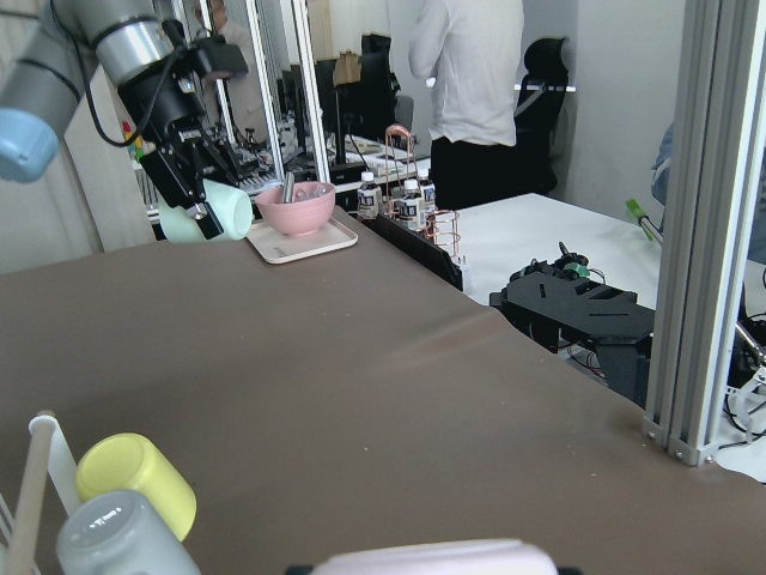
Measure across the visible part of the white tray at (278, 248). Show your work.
Real span ≈ 26.4 cm
Edge pixels: (250, 242), (357, 239)
Span in the image = √((357 - 250)² + (242 - 239)²) = 107 px
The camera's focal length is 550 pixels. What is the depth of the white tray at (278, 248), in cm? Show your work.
Depth = focal length × real span / span in the image = 550 × 26.4 / 107 = 135.7 cm
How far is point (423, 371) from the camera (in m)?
0.754
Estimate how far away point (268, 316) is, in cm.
96.5
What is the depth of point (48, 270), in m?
1.336
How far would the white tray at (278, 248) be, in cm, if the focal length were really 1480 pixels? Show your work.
Depth = focal length × real span / span in the image = 1480 × 26.4 / 107 = 365.2 cm
